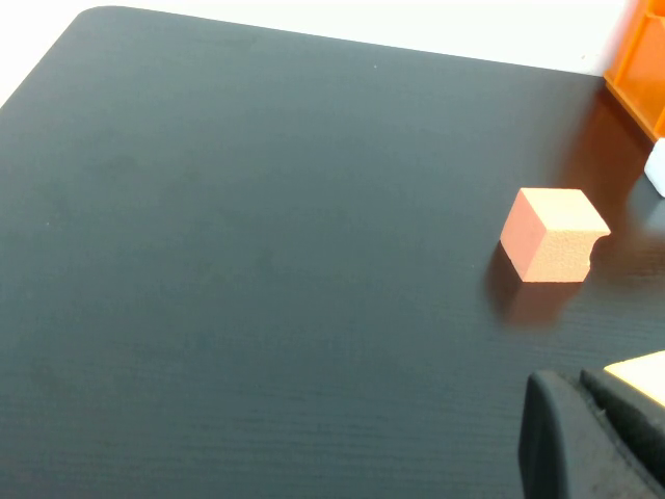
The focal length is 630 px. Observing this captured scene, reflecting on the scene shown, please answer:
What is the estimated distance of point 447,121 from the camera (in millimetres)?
479

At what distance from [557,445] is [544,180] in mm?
373

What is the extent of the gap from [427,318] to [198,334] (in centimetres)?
11.1

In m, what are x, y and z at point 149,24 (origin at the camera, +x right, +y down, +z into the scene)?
(-0.151, -0.198, 0.535)

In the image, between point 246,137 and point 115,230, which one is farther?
point 246,137

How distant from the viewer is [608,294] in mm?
348

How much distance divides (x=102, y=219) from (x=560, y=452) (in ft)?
0.973

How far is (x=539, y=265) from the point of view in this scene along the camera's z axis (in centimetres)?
33.8

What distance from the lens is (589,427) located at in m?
0.089

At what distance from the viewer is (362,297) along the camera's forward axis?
31.7cm

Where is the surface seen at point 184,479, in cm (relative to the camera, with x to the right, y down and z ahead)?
(-5.2, 8.1, 23.0)

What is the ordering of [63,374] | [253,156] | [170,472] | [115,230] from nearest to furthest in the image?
1. [170,472]
2. [63,374]
3. [115,230]
4. [253,156]

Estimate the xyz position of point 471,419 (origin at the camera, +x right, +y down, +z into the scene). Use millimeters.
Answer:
(61, 69, 269)

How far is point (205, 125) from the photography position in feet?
1.393

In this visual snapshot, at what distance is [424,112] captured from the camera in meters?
0.484

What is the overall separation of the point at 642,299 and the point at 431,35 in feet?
1.056

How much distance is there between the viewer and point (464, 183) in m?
0.415

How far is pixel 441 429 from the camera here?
0.262 m

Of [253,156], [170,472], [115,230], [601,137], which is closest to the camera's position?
[170,472]

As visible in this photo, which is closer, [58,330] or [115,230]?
[58,330]

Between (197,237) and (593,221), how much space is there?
209 millimetres

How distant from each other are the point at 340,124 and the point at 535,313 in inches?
7.98

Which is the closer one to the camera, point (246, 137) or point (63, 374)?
point (63, 374)
